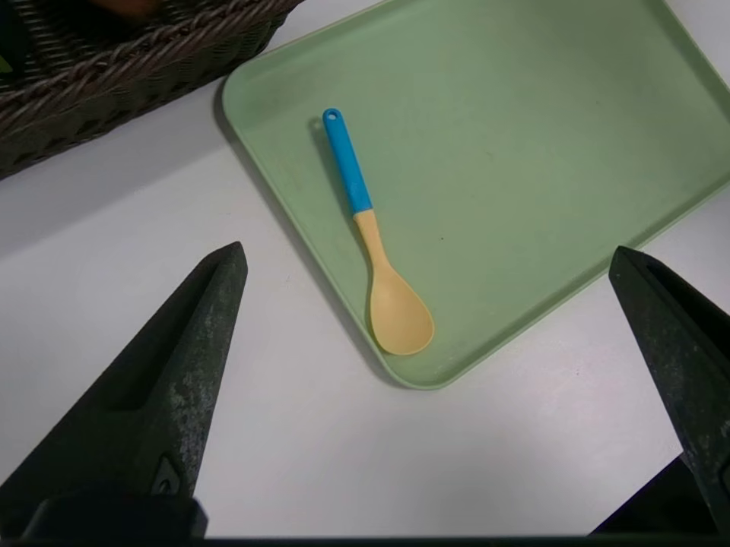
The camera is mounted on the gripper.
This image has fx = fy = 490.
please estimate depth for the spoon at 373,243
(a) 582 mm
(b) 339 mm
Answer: (b)
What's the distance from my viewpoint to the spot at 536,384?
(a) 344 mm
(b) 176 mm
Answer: (a)
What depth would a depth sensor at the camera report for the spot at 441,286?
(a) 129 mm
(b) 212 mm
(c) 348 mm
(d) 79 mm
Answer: (c)
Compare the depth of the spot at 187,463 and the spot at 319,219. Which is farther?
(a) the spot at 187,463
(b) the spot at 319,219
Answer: (b)
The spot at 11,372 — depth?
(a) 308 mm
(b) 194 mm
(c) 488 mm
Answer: (a)
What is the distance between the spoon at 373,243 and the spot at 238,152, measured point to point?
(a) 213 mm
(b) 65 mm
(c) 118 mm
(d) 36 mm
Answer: (c)
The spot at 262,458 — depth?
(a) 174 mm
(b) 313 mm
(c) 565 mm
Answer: (b)
